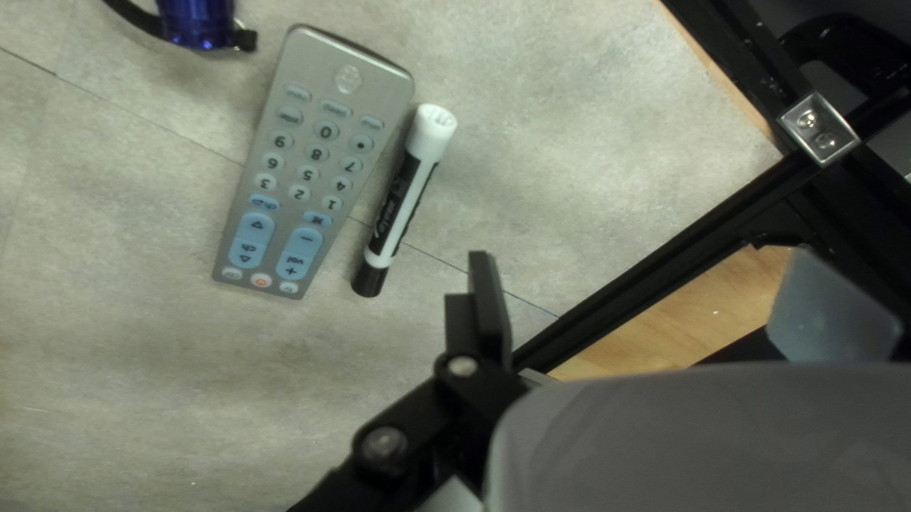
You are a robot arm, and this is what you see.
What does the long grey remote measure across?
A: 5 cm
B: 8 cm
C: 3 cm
A
